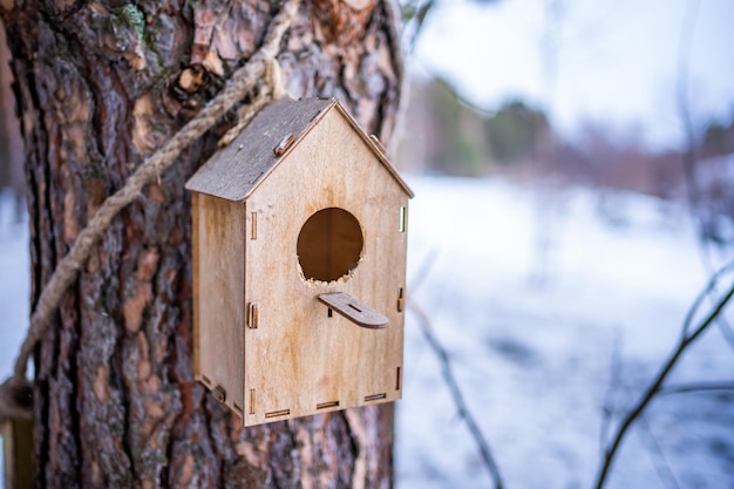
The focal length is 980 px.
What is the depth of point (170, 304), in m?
0.745
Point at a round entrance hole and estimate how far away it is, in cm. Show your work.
Position in the image: (330, 244)
Edge pixels: (314, 279), (344, 210)
Size in the image = √((344 - 314)² + (279 - 210)²) = 75 px
Actual size ≈ 6.0 cm
Depth = focal length × actual size / size in the image = 980 × 6.0 / 75 = 78.4 cm
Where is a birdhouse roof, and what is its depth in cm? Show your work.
Position in the image: (264, 143)
Edge pixels: (187, 183), (353, 120)
Size in the image = √((353 - 187)² + (183 - 120)²) = 178 px
Actual size ≈ 12.0 cm
Depth = focal length × actual size / size in the image = 980 × 12.0 / 178 = 66.1 cm
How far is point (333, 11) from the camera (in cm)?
77.0
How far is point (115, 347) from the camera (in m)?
0.756
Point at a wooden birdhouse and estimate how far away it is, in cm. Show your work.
Position in the image: (299, 265)
Edge pixels: (297, 415), (301, 101)
Size in the image = √((301 - 297)² + (415 - 101)²) = 314 px
Actual size ≈ 21.2 cm
Depth = focal length × actual size / size in the image = 980 × 21.2 / 314 = 66.2 cm
